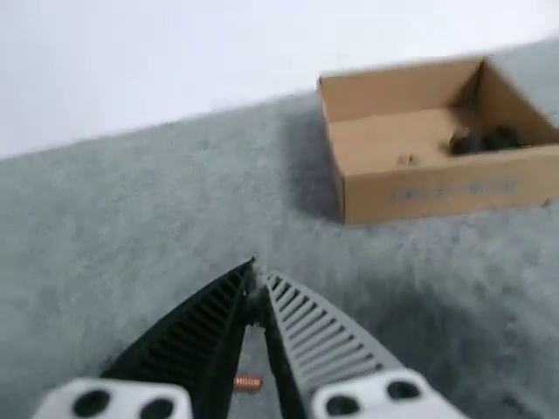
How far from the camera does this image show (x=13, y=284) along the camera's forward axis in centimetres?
29.9

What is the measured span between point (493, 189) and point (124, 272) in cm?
27.0

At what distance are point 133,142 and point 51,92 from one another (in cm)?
9.3

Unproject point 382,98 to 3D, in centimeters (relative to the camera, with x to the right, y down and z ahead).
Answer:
(10.0, -10.8, 38.7)

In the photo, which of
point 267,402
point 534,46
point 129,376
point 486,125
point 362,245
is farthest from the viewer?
point 534,46

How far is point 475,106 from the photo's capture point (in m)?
0.387

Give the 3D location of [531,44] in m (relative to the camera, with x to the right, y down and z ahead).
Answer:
(0.306, -0.199, 0.479)

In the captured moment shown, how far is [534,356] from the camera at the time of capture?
0.208 meters

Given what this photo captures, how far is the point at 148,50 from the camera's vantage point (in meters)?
0.404

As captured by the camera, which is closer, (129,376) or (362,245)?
(129,376)

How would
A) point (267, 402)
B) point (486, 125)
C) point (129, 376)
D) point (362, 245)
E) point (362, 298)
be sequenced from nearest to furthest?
point (129, 376) < point (267, 402) < point (362, 298) < point (362, 245) < point (486, 125)

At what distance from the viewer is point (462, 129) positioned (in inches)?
14.31

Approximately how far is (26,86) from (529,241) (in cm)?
46.9

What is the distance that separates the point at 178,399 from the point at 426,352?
0.179 meters

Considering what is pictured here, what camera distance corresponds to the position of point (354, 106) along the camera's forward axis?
0.391 m

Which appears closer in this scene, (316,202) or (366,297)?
(366,297)

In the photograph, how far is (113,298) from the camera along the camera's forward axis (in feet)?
0.904

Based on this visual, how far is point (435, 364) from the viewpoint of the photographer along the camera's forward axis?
212 mm

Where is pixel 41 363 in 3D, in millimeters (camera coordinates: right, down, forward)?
(-148, 97, 245)

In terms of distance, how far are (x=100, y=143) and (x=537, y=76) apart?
0.481 m

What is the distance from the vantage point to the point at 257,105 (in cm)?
45.8

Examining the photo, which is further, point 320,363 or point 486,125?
point 486,125

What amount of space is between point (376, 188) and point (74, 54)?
32.7 centimetres
